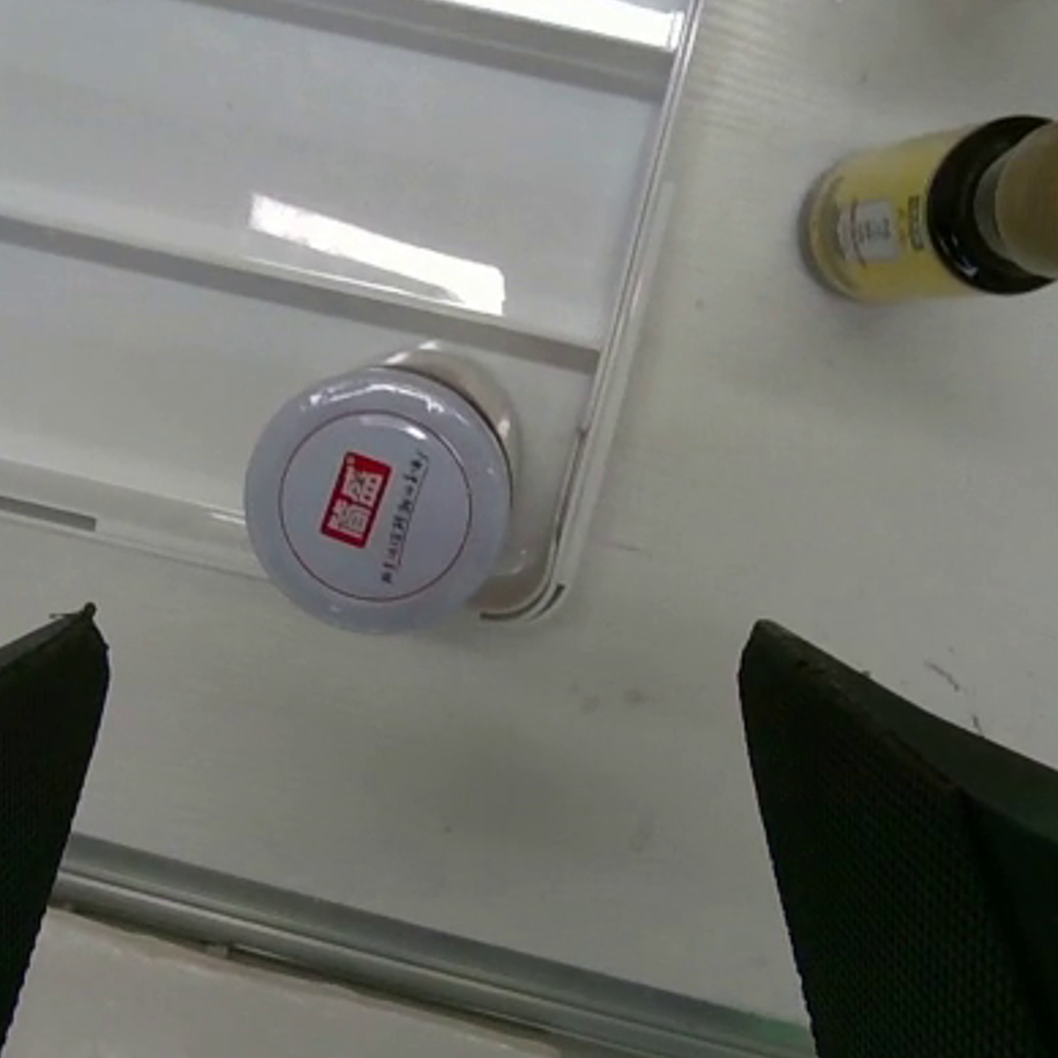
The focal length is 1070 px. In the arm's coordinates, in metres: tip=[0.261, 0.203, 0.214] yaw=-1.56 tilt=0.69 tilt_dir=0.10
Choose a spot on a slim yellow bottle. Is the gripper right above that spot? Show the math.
Slim yellow bottle: pixel (1004, 208)
Spot straight below the gripper: (469, 516)
Error right in the picture ≈ 0.101 m
Error up in the picture ≈ 0.066 m
Picture right, in the arm's axes = (cos(yaw), sin(yaw)) = (cos(-1.56), sin(-1.56)) = (0.011, -1.000)
Picture up, in the arm's axes = (-sin(yaw), cos(yaw)) = (1.000, 0.011)
Move = error right × picture right + error up × picture up = 0.101 × (0.011, -1.000) + 0.066 × (1.000, 0.011) = (0.067, -0.100) m
New position = tip + move = (0.261, 0.203) + (0.067, -0.100) = (0.328, 0.103) m
Length of the move = √(0.067² + (-0.100)²) = 0.120 m
Lined up (within 0.02 m)? 0.120 ≥ 0.02, so no
